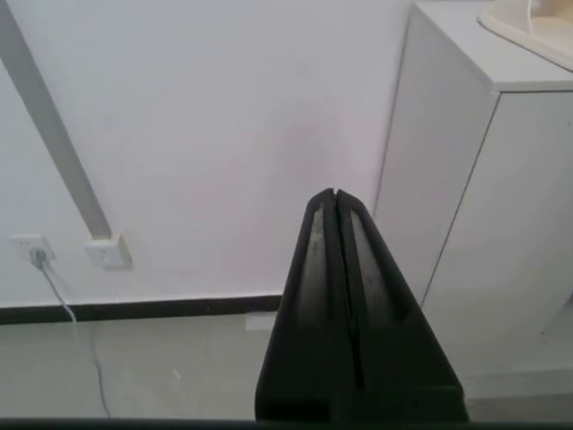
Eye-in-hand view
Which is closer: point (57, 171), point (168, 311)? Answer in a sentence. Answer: I'd say point (57, 171).
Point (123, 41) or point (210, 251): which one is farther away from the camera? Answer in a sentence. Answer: It would be point (210, 251).
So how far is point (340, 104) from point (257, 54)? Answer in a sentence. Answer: I'd say 0.153 meters.
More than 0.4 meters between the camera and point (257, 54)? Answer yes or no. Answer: yes
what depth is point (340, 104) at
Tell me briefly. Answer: Depth: 0.635 meters.
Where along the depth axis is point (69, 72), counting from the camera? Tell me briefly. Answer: Estimated at 0.587 meters.
